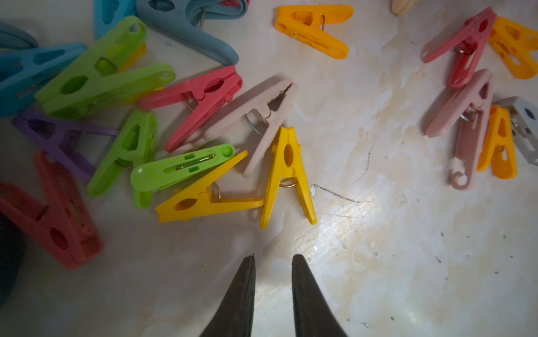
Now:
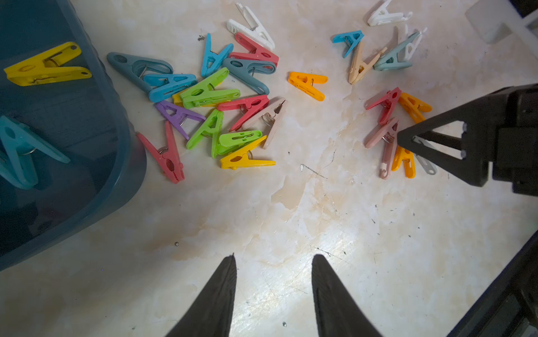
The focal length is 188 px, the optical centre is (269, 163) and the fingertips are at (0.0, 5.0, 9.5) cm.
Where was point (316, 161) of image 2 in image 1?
[337, 174]
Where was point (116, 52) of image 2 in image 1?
out of view
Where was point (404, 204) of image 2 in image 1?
[488, 222]
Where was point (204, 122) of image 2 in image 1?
[116, 141]
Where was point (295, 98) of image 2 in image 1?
[293, 60]
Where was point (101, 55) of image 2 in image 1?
out of view
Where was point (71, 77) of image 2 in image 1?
out of view
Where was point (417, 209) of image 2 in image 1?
[509, 227]
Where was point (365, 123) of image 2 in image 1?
[424, 90]
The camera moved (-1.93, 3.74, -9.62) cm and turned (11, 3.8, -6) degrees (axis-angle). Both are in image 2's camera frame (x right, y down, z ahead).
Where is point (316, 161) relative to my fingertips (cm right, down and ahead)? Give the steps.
In image 1: (337, 174)
Lens distortion: small
With the camera's turn undone = (337, 174) rotated by (-11, -3.8, 6) degrees = (322, 217)
Disparity in y = 217 − 161 = 56 px
Pixels from centre = 217 − 163 = 54 px
Depth = (focal length × move down − pixels from centre × move ahead) ÷ disparity = (188 × 3.74 − 54 × (-9.62)) ÷ 56 = (703.12 − (-519.48)) ÷ 56 = 1222.6 ÷ 56 = 21.8 cm
Right of the camera ≈ 5.3 cm
Down from the camera ≈ -0.2 cm
Offset = (right, down, depth) − fingertips = (5.3, -0.2, 21.8) − (0.0, 5.0, 9.5) = (5.3, -5.2, 12.3) cm
Would the fingertips close on that exact spot? no
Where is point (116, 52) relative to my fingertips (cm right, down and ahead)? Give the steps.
In image 1: out of view, so can't triangulate
Depth by eye ≈ 17.8 cm
Right of the camera ≈ -14.6 cm
Down from the camera ≈ -9.8 cm
Offset = (right, down, depth) − fingertips = (-14.6, -9.8, 17.8) − (0.0, 5.0, 9.5) = (-14.6, -14.8, 8.3) cm
Would the fingertips close on that exact spot? no
